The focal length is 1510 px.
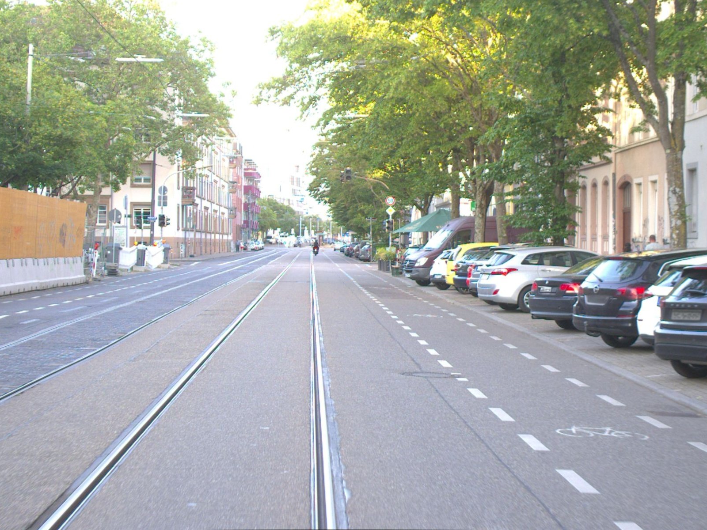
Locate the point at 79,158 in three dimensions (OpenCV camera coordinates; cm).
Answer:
(-1235, -478, 6803)

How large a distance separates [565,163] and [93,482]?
29.4 m

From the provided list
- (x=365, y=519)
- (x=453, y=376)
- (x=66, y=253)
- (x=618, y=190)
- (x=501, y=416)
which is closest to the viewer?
(x=365, y=519)

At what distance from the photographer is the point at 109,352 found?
2150 cm

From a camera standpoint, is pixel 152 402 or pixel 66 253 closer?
pixel 152 402

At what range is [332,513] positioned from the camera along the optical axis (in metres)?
8.84

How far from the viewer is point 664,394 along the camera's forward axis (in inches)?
681

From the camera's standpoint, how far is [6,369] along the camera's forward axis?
18206 millimetres

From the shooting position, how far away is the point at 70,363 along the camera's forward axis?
1950cm

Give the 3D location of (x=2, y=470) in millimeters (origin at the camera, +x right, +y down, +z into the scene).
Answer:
(-2357, 1370, 10131)

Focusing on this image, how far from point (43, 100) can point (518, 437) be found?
5717 centimetres

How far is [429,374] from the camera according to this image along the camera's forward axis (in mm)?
18632

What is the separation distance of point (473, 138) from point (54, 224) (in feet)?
49.1

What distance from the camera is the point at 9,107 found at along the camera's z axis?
2385 inches

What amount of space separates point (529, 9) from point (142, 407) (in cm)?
1402

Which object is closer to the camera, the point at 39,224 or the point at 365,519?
the point at 365,519

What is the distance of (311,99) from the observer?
47.6 meters

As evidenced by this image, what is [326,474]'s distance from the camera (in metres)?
10.1

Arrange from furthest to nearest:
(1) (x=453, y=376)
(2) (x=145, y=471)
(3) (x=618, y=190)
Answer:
1. (3) (x=618, y=190)
2. (1) (x=453, y=376)
3. (2) (x=145, y=471)

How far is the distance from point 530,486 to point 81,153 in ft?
193

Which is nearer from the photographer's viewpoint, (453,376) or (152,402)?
(152,402)

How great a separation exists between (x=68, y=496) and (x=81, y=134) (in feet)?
178

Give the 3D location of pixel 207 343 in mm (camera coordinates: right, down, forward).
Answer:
(-2212, 1176, 22811)
